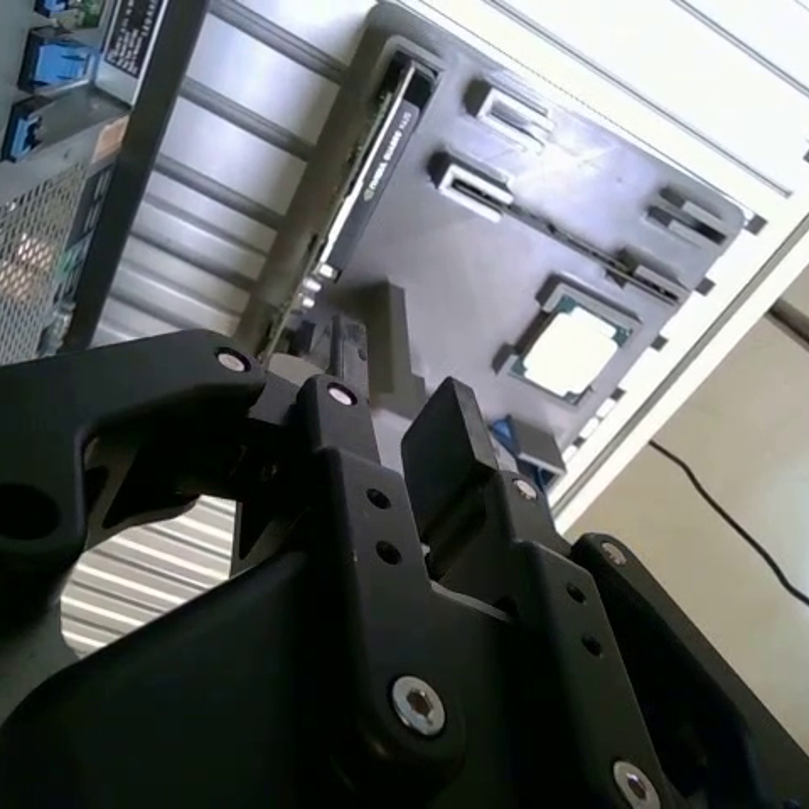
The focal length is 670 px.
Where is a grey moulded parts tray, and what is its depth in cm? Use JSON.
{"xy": [466, 211], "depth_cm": 34.1}
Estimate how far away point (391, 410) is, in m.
0.25
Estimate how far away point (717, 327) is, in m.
0.39
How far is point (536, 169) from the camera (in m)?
0.33
